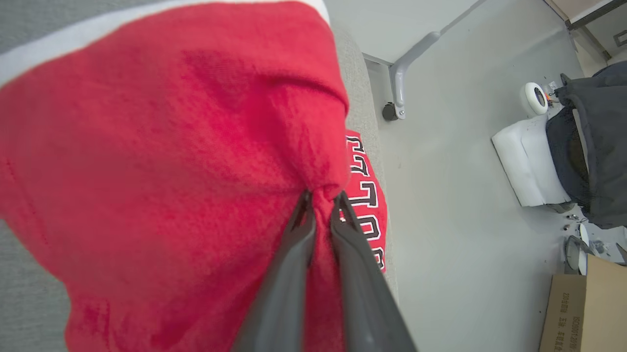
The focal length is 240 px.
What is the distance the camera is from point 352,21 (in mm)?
663

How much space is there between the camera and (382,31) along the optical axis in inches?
27.63

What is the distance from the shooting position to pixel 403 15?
65.6 centimetres

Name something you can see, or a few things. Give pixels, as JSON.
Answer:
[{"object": "cardboard box", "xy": [583, 313]}, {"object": "garment", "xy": [171, 161]}]
